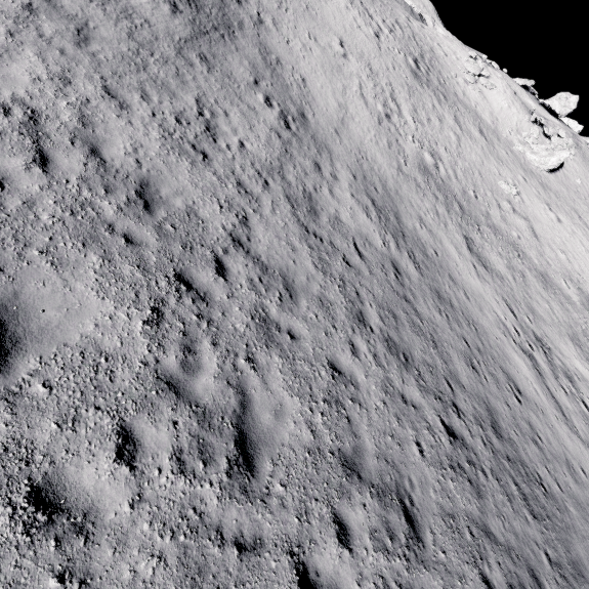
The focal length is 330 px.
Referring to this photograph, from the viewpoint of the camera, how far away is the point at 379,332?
9.98 metres

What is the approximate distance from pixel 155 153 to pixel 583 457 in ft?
61.4

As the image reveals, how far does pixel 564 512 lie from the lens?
34.0 ft

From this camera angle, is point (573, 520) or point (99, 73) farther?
point (573, 520)

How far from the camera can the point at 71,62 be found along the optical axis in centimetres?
822

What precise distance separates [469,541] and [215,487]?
6331mm

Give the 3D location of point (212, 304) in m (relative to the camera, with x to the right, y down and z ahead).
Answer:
(-1.77, 0.22, 7.03)

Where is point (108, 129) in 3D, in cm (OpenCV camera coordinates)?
(-454, -401, 788)

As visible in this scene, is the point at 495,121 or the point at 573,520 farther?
the point at 495,121

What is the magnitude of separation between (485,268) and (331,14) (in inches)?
797

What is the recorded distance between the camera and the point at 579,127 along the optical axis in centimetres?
6485

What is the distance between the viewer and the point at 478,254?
1895cm

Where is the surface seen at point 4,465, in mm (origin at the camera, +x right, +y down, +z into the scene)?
(-3612, 2132, 4028)

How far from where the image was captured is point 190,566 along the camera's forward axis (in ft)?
14.9

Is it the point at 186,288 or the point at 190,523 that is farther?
the point at 186,288

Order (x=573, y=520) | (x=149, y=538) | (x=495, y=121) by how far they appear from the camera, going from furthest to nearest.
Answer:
1. (x=495, y=121)
2. (x=573, y=520)
3. (x=149, y=538)

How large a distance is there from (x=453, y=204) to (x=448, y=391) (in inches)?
561

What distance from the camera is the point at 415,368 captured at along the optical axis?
33.0ft

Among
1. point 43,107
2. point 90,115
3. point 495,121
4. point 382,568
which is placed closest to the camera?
point 382,568

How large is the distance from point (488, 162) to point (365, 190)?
19092 mm

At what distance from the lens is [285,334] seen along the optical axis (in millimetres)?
7787

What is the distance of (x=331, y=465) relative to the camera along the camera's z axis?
6623 mm

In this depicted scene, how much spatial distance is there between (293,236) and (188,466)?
683 cm
